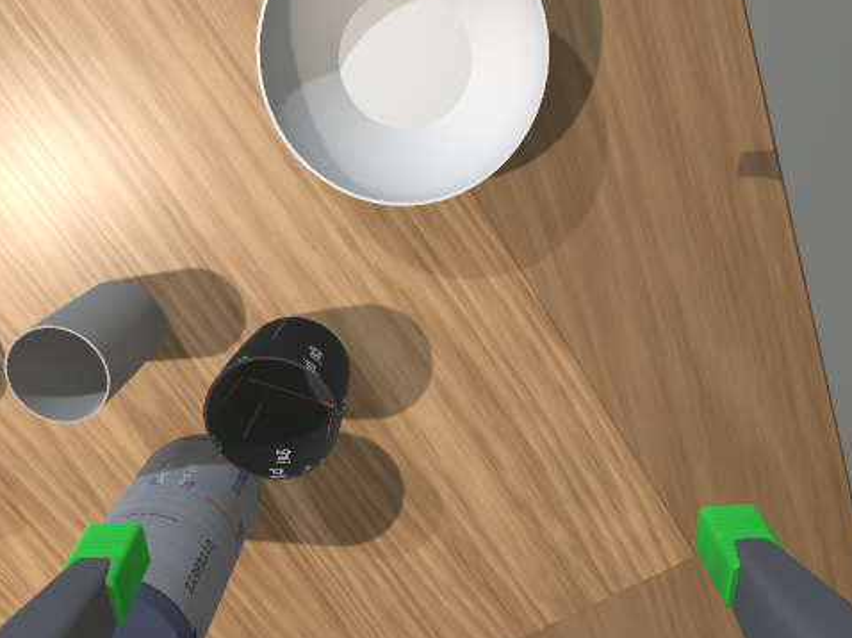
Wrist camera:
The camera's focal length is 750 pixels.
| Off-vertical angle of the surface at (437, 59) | 90° |
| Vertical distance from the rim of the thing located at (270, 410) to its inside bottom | 5.5 centimetres |
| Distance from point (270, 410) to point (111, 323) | 9.6 centimetres |
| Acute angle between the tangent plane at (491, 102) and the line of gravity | 50° |
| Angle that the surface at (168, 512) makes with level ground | 90° |
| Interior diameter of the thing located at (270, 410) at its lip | 5.9 centimetres |
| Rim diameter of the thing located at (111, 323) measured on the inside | 4.4 centimetres |
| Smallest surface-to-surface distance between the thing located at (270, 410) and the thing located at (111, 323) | 3.9 centimetres |
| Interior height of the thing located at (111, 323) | 6.6 centimetres |
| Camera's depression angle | 71° |
